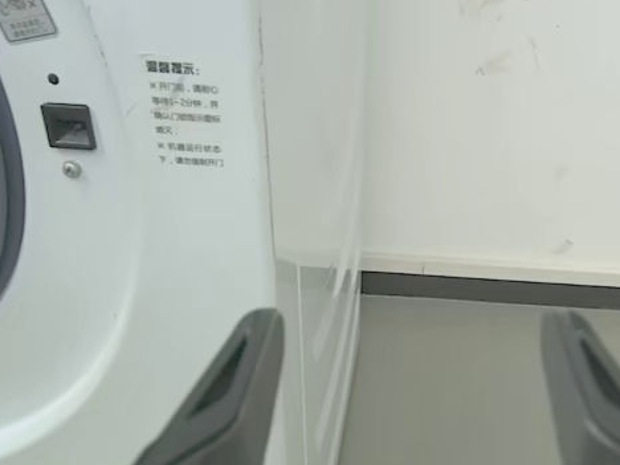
> which one closer to camera, the white wall at <616, 21> or point <388, 170>?
The white wall at <616, 21>.
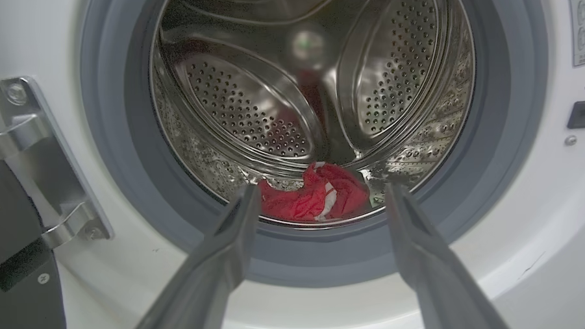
> which one closer to camera, point <155, 211> or the clothes at <315, 194>?
Point <155, 211>.
